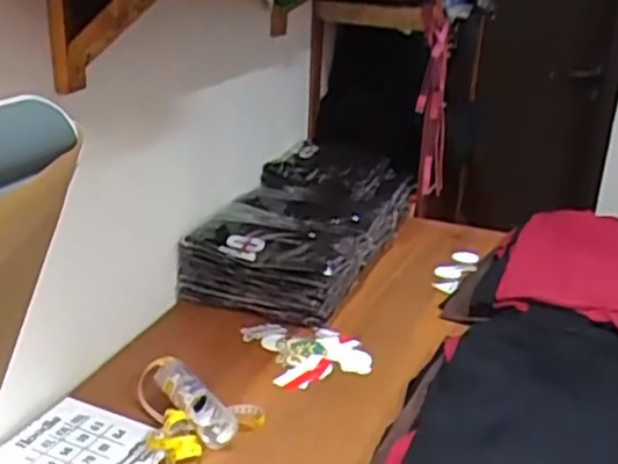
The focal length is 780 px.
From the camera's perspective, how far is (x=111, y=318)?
1.465 metres

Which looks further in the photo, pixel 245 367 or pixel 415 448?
pixel 245 367

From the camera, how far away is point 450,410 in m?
1.122

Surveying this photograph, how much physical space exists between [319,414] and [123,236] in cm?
51.8

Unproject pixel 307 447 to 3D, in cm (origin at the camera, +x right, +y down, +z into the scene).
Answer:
(-0.2, 31.0, 112.0)

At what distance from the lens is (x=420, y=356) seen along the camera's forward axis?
137.5cm

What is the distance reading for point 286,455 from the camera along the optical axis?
1.089 metres

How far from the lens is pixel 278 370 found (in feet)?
4.321

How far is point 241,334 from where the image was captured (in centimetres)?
141.2

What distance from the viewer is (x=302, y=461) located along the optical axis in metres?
1.089

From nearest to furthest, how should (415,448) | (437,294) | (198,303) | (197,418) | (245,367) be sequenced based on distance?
(415,448)
(197,418)
(245,367)
(198,303)
(437,294)

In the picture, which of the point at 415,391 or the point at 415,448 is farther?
the point at 415,391

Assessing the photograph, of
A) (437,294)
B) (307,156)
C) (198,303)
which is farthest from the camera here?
(307,156)

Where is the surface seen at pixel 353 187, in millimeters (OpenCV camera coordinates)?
(108, -109, 1899)

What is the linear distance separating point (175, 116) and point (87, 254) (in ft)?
0.999

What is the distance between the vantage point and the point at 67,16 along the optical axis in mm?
997

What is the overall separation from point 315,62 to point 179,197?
0.589 meters

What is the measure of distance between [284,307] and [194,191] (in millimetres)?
290

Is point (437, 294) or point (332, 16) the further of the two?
point (332, 16)

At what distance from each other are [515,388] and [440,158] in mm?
972

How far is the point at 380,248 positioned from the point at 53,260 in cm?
65.7

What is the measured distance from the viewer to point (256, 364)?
1.342 metres

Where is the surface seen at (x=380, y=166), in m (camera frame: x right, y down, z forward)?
(0.183, -0.167, 1.980)
